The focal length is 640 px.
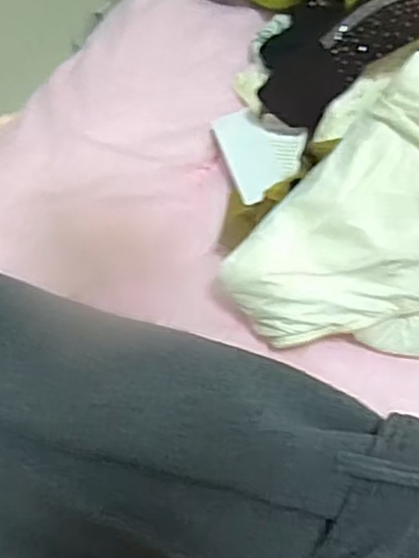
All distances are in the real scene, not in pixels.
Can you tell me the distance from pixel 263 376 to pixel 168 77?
37.9 cm

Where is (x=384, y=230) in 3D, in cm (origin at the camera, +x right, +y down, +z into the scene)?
(12.6, -3.6, 48.7)

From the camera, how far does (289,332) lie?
0.520 metres

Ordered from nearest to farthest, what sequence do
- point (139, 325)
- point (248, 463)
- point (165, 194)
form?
point (248, 463), point (139, 325), point (165, 194)

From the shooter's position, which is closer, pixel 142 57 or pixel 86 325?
pixel 86 325

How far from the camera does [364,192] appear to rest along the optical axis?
0.486 m

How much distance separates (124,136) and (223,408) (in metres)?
0.328

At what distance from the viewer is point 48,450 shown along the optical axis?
1.628 ft

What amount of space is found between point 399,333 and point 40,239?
332mm

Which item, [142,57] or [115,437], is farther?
[142,57]

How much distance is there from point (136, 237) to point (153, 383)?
163 mm

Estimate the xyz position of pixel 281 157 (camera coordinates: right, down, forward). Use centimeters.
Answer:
(6.6, -11.5, 61.1)

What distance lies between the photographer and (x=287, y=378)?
505 millimetres

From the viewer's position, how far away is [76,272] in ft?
1.952

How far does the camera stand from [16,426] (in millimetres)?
507

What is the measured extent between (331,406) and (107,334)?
0.599 ft

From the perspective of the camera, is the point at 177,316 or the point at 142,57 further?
the point at 142,57

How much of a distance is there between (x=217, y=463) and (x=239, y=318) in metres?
0.134

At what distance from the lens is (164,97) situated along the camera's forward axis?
27.48 inches

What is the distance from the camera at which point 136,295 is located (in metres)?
0.585

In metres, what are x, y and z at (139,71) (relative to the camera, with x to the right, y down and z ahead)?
(-0.080, -0.235, 0.713)

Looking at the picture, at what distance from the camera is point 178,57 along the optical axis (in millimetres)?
726

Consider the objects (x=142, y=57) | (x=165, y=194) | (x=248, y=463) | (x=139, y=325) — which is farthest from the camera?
(x=142, y=57)
